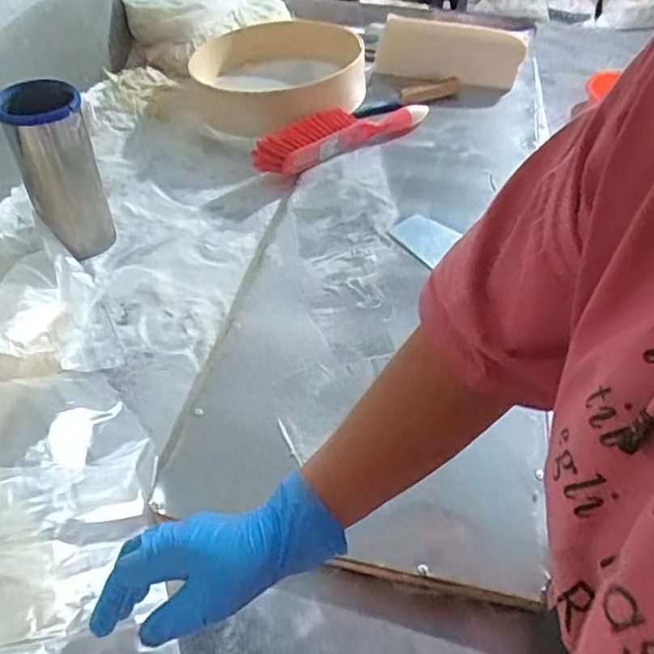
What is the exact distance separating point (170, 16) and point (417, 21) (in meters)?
0.474

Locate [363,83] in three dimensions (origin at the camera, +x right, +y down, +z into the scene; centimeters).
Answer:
(7.0, -46.3, 116.6)

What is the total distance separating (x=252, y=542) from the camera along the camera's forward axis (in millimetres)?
393

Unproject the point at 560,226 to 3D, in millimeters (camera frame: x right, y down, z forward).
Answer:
(115, -50, 301)

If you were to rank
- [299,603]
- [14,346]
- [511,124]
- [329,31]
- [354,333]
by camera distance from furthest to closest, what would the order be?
[329,31] > [511,124] > [354,333] > [14,346] > [299,603]

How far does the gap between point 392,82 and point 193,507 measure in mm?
926

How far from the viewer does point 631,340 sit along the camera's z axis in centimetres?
23.5

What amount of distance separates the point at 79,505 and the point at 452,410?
1.099 feet

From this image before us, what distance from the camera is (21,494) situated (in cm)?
50.9

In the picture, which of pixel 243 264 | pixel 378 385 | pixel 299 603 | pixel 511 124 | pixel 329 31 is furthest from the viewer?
pixel 329 31

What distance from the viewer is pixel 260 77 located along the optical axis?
1.213 meters

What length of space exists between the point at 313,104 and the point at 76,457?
93.1 centimetres

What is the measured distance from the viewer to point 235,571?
1.261 ft

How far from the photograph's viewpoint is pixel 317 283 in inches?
30.27

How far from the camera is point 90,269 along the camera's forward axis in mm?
806

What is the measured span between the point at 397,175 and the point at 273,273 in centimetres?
27.9

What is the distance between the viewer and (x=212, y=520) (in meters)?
0.411

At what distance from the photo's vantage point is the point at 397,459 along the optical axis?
1.345ft

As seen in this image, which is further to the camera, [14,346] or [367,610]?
[14,346]

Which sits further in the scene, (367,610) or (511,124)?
(511,124)

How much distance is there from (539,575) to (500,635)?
6.0cm

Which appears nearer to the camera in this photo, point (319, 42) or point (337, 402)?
point (337, 402)

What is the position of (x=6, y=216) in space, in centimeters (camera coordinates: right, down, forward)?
(-44.9, -15.5, 85.8)
